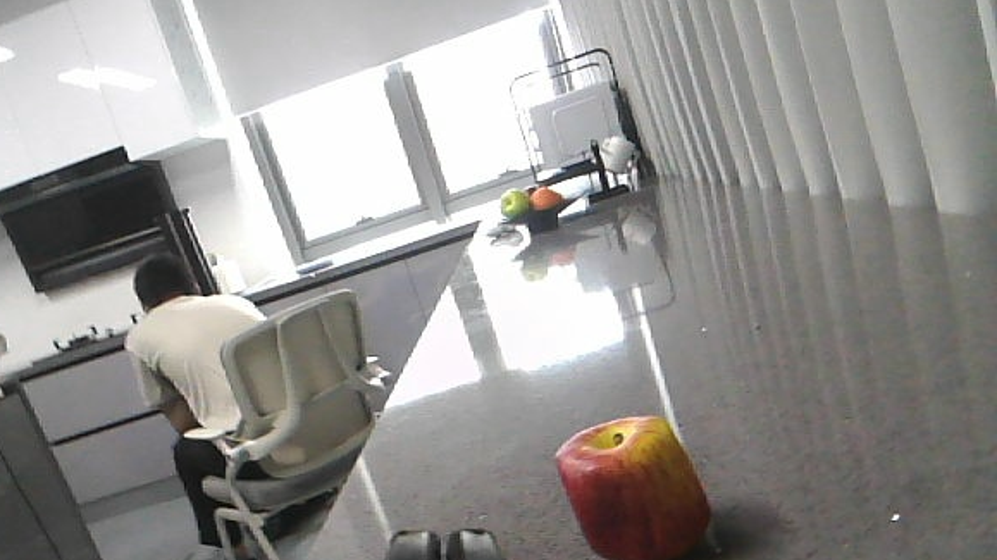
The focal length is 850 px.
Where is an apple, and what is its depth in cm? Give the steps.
Position in the image: (631, 483)
Edges: (575, 516), (692, 469)
Apparent size = sqrt((692 - 575)^2 + (516 - 469)^2) = 126 px
Real size ≈ 5.9 cm
Distance from the camera = focal length * real size / apparent size = 850 * 5.9 / 126 = 39.8 cm
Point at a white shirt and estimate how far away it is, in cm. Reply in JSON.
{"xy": [179, 336], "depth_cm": 249.5}
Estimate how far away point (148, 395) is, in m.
2.639
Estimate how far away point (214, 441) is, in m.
2.297
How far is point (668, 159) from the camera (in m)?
2.593
